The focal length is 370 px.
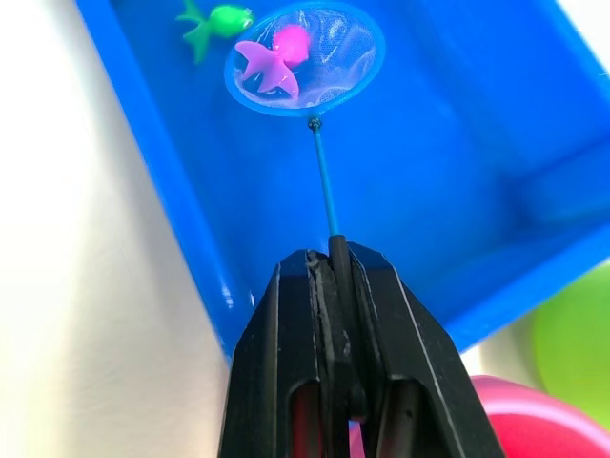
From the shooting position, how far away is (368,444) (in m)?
0.063

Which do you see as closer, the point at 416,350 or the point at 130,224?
the point at 416,350

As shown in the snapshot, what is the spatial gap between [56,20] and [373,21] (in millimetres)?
182

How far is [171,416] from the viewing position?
17.5 centimetres

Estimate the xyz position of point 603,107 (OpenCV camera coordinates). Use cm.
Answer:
(13.9, -5.4, 16.8)

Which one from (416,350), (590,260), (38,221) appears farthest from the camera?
(38,221)

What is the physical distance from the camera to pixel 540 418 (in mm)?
118

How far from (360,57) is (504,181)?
0.106 m

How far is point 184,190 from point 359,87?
9.0 cm

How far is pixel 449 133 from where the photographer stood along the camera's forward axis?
0.208 meters

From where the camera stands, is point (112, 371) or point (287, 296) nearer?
point (287, 296)

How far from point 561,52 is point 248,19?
156 mm

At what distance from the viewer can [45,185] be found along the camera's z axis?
0.192 m

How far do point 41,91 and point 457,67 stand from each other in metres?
0.235

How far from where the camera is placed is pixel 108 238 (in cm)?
19.1

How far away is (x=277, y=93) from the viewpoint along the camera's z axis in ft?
0.557

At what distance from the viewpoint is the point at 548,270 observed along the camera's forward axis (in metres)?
0.131

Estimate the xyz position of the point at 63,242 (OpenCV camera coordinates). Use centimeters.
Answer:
(-11.9, 0.9, 18.6)

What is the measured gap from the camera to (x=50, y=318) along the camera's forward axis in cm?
17.7

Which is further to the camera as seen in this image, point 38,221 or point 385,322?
point 38,221

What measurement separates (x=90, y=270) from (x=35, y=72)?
118mm

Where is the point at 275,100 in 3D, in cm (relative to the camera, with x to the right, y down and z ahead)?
(-1.1, -5.6, 16.7)

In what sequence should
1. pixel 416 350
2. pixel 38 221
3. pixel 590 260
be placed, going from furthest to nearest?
pixel 38 221 → pixel 590 260 → pixel 416 350
